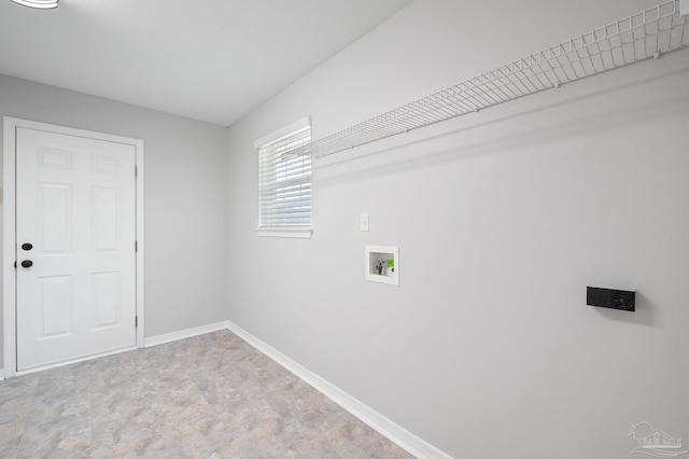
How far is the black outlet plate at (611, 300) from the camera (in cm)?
112.5
